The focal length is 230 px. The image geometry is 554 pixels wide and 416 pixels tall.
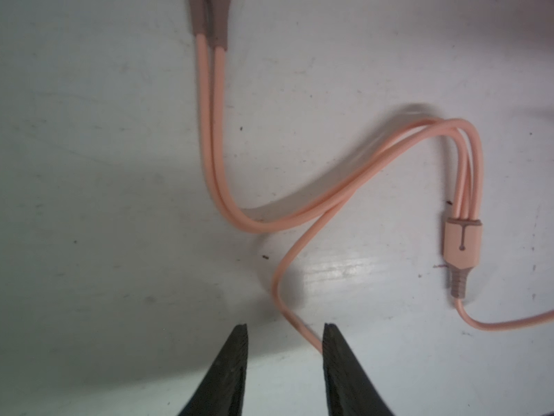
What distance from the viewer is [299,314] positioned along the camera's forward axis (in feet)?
0.376

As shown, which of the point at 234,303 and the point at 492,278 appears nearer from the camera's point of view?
the point at 234,303

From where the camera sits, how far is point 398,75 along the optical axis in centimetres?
10.2

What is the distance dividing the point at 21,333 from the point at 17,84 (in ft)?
0.284

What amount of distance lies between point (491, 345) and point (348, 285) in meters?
0.109

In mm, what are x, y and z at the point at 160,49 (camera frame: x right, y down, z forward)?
(-43, -55, 87)

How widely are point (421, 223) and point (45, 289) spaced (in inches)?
6.54

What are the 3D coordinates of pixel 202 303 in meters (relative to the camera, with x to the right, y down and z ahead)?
(-0.033, 0.040, 0.106)

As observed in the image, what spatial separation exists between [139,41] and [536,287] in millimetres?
241

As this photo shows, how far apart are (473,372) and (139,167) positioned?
212mm

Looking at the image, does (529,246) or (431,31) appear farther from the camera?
(529,246)

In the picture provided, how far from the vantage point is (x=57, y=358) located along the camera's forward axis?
9.9cm

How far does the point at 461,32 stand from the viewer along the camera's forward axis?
10.5 cm

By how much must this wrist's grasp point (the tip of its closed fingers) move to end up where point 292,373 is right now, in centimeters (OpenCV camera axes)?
(0.4, 2.9, 2.3)

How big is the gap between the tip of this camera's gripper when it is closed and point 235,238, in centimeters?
4.4

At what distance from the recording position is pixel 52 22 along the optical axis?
8.2cm

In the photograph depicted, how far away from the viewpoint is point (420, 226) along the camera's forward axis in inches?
4.62

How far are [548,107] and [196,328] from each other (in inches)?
8.26

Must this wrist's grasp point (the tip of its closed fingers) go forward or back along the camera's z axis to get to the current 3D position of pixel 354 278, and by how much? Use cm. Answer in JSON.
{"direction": "forward", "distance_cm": 2.0}

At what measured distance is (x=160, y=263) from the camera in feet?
0.327

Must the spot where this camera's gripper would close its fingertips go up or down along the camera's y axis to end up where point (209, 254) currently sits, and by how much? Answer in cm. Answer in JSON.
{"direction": "up", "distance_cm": 3.1}

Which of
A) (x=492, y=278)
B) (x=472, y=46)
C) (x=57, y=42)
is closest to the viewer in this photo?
(x=57, y=42)

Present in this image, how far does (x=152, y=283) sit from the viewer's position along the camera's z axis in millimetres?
100

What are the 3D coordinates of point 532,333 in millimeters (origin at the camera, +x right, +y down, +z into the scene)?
(166, 76, 144)

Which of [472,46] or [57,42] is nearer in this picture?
[57,42]

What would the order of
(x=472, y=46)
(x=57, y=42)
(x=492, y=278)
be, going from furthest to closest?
(x=492, y=278) → (x=472, y=46) → (x=57, y=42)

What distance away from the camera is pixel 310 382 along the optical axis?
0.400 feet
